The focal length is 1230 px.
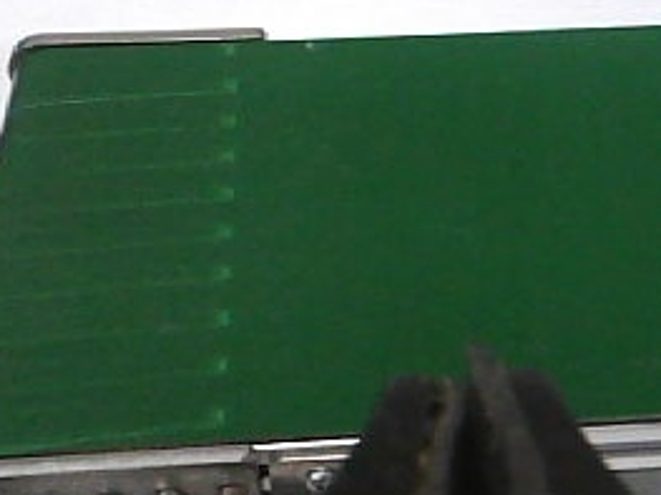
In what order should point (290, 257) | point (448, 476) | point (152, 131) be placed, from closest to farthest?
point (448, 476) < point (290, 257) < point (152, 131)

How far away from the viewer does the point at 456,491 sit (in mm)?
105

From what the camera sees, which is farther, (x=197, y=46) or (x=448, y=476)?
(x=197, y=46)

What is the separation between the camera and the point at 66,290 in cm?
33.5

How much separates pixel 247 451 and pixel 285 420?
12 mm

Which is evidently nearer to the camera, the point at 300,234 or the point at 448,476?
the point at 448,476

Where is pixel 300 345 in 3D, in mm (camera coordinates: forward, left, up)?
(319, 7, -25)

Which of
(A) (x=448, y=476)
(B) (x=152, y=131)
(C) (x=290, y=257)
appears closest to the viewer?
(A) (x=448, y=476)

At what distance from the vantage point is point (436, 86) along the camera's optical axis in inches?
14.98

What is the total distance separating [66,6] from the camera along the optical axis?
0.521 meters

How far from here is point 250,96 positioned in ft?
1.248

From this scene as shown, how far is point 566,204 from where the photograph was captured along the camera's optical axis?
0.346 m

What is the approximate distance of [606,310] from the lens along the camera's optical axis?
321 millimetres

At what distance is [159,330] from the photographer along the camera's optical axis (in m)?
0.324

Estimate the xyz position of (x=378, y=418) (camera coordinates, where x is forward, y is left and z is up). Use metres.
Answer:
(0.108, -0.004, -0.015)

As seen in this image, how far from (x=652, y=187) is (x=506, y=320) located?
66 mm

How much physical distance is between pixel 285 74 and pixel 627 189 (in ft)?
0.370

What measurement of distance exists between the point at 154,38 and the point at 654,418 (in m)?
0.199

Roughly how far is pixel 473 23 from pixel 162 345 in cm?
24.3

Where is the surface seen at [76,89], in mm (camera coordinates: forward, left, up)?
(386, 77, 49)

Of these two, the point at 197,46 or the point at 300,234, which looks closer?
the point at 300,234

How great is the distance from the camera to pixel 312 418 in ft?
0.998

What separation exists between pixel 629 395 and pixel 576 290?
3.5 centimetres
